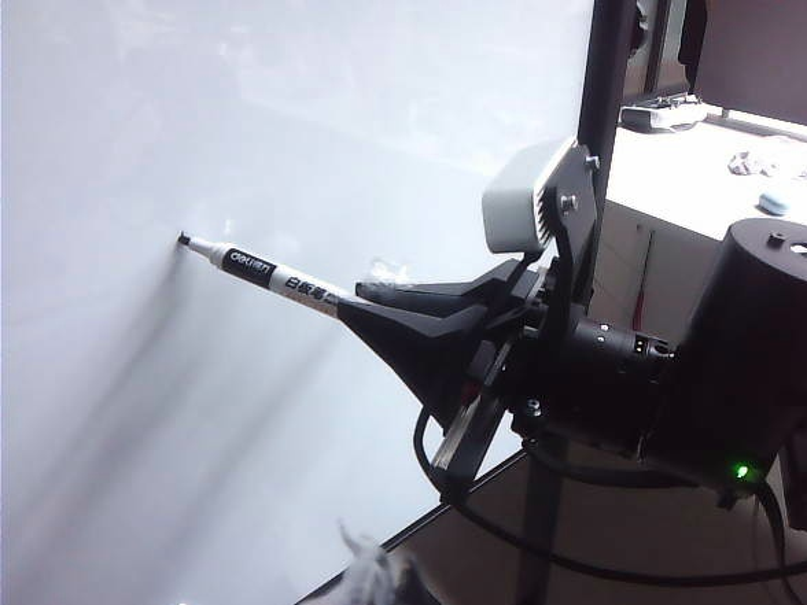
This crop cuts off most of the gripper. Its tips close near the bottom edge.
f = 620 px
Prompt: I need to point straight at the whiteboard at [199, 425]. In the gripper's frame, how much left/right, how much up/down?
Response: 6.0 inches left / 6.5 inches down.

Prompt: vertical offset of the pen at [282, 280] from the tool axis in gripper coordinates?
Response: 1.9 inches down.

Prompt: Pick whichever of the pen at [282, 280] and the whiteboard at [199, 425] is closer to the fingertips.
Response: The pen.

